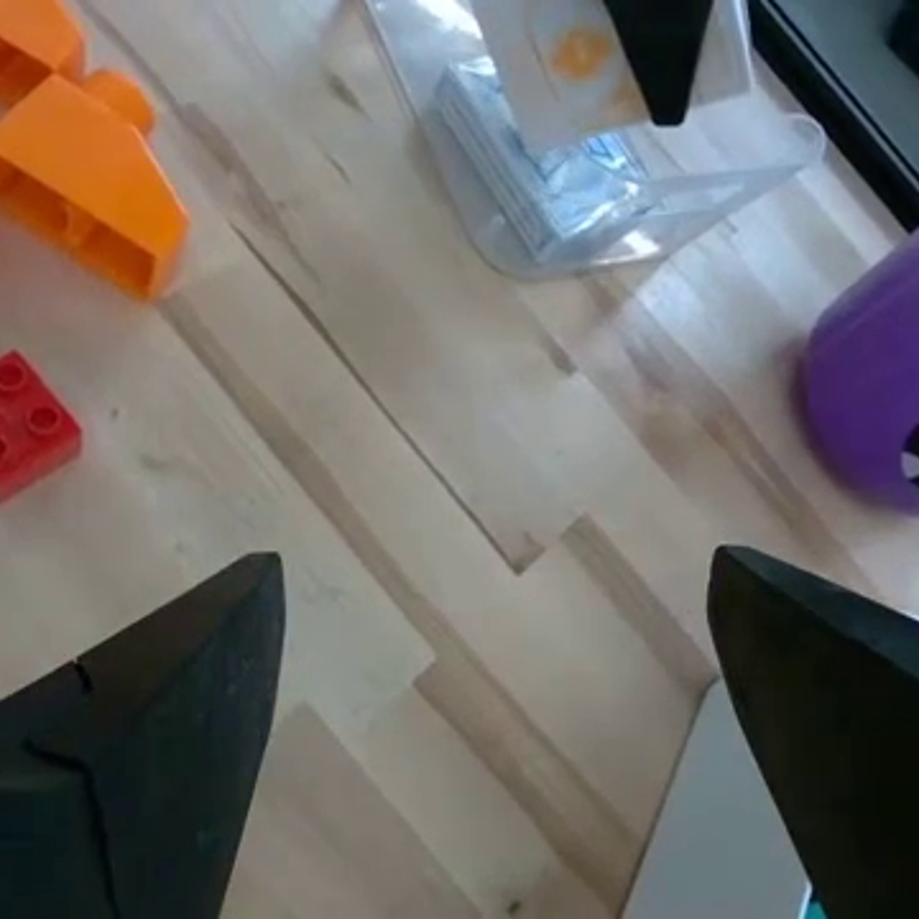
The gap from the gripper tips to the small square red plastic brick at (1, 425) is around 7.2 inches.
